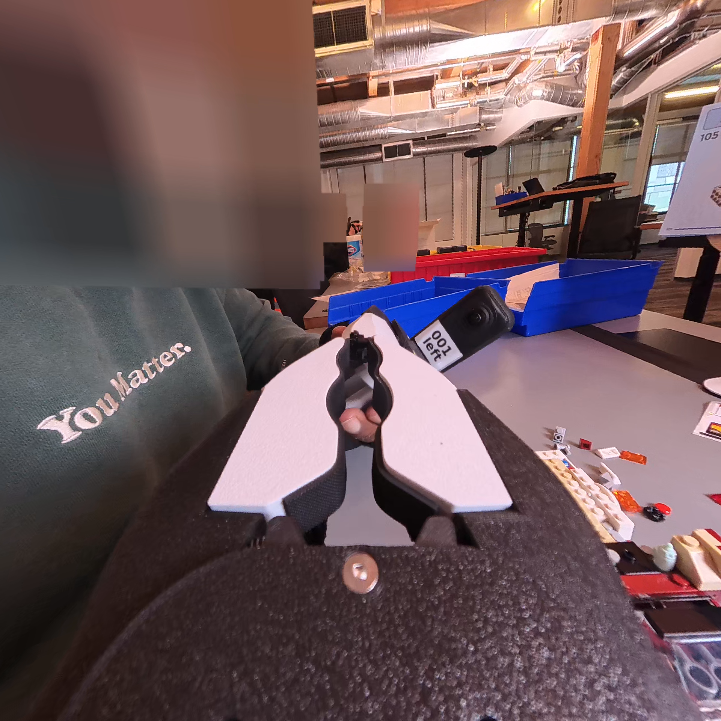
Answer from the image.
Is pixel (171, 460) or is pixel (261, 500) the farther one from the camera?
The farther one is pixel (171, 460).
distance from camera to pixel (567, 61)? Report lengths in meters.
The depth is 3.398 m.
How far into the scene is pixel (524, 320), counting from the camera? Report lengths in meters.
The depth is 0.542 m.
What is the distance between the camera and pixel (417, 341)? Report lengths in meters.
0.286 m.
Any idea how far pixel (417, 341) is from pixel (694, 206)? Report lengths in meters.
Straight line: 0.355 m.
